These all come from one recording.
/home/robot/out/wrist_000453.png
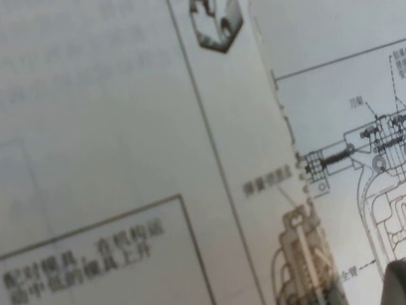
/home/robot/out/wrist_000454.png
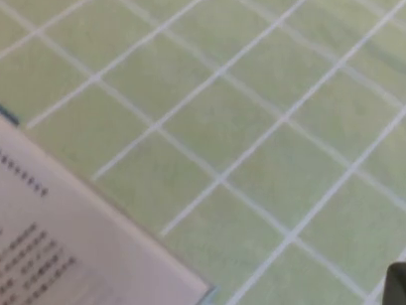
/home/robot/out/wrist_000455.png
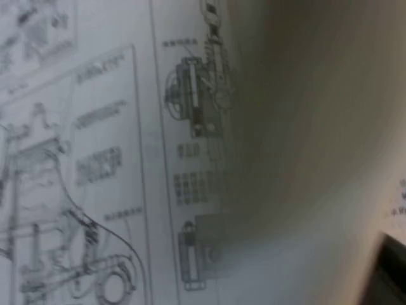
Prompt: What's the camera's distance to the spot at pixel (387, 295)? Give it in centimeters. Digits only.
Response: 7.5

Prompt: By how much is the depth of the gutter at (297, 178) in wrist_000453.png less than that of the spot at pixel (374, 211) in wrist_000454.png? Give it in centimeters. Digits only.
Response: 16.6

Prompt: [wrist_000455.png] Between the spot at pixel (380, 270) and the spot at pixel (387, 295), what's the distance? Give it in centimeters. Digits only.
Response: 1.2

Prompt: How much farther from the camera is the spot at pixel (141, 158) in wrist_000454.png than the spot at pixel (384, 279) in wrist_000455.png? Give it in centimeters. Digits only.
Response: 20.0

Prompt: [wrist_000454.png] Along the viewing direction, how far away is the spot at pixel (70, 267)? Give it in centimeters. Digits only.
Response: 23.0

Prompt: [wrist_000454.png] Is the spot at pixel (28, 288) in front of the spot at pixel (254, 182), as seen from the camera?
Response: yes

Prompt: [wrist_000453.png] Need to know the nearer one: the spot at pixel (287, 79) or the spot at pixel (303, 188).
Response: spot at pixel (303, 188)

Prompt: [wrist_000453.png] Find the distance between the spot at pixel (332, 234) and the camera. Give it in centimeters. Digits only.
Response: 15.2

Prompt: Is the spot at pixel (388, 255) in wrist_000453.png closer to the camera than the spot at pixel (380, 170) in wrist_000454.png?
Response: yes

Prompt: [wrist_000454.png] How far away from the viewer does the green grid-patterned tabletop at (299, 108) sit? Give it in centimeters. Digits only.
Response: 31.2

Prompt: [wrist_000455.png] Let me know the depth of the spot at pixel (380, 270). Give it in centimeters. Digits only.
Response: 8.7

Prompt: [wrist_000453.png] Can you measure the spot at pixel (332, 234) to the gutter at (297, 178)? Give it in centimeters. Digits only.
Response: 4.1

